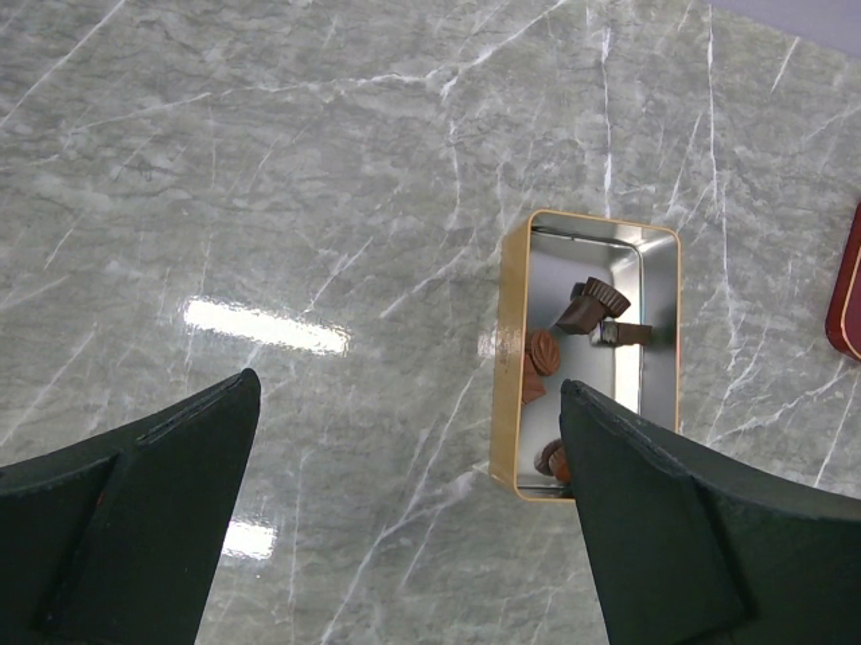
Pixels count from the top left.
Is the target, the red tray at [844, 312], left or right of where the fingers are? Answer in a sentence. To grasp the red tray at [844, 312], the jaws have to slide right.
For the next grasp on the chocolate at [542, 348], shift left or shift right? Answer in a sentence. For alignment with the chocolate at [542, 348], the direction of travel is right.
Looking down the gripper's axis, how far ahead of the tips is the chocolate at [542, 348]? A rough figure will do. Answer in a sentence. Depth-wise, along the approach, the chocolate at [542, 348] lies in front of the fingers by 0.15 m.
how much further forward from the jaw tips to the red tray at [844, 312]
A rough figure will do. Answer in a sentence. Projected onto the approach axis, the distance from the fingertips to the red tray at [844, 312] comes to 0.21 m.
